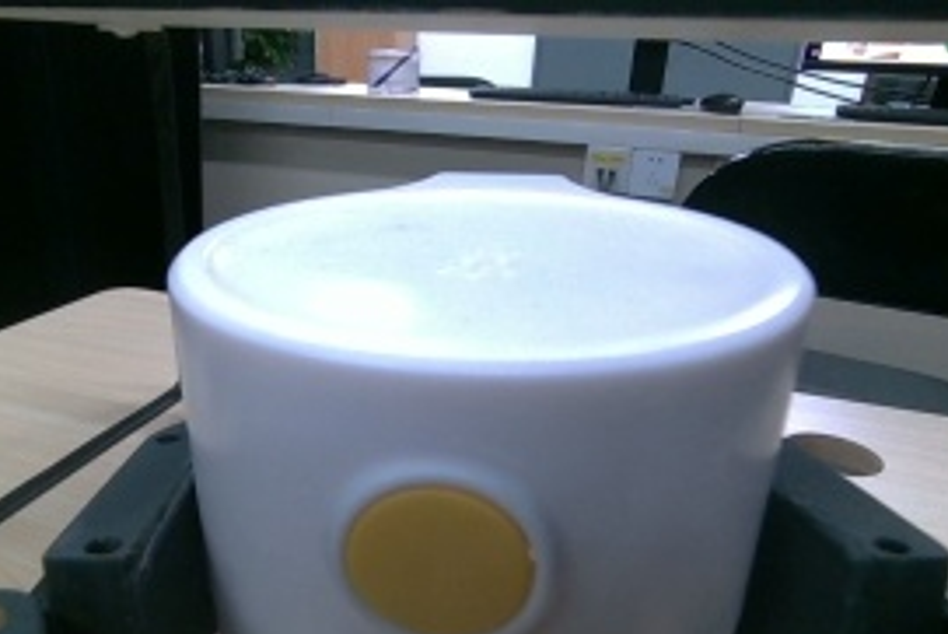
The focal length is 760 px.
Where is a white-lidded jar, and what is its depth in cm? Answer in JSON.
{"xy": [491, 348], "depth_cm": 5.4}
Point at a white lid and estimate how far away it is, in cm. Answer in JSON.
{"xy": [460, 271], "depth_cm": 6.8}
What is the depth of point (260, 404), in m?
0.060
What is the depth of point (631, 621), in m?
0.063
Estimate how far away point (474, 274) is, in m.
0.067
